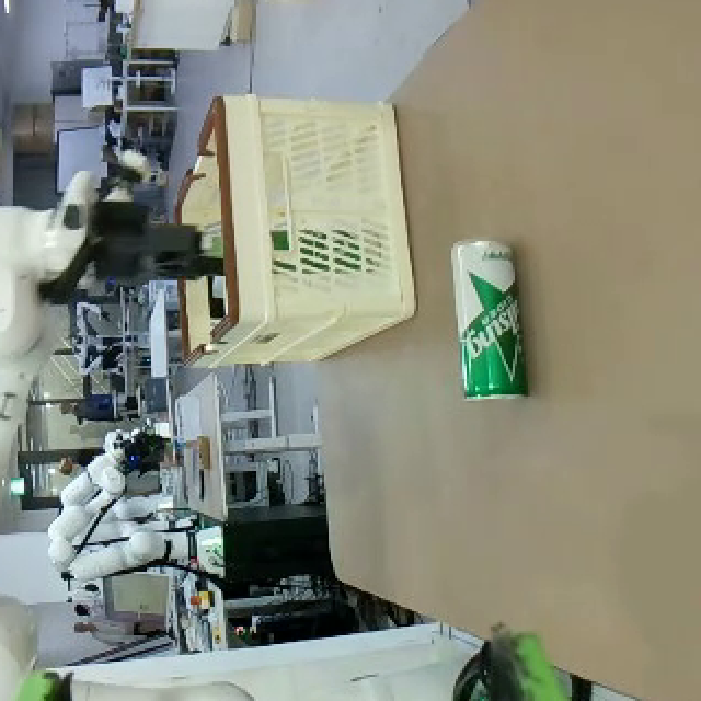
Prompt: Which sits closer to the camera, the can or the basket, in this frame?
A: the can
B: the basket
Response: A

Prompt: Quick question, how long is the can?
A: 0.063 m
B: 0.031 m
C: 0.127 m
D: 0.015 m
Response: C

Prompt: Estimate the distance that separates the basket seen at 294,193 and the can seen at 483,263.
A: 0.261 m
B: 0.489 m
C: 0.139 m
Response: A

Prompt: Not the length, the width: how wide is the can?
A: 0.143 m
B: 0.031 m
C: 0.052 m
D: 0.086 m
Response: C

